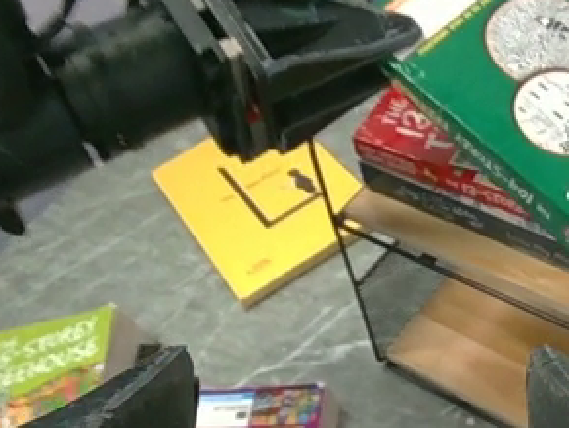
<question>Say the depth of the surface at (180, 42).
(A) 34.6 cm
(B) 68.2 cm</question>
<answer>A</answer>
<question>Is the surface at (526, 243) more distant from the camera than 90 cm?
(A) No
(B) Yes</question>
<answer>A</answer>
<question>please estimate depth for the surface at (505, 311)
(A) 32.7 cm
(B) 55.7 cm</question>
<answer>B</answer>
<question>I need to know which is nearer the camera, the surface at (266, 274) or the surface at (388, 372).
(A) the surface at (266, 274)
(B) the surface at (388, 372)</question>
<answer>B</answer>
